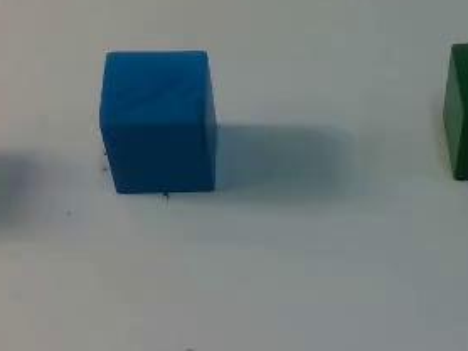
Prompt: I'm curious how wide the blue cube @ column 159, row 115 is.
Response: ~2.1 inches

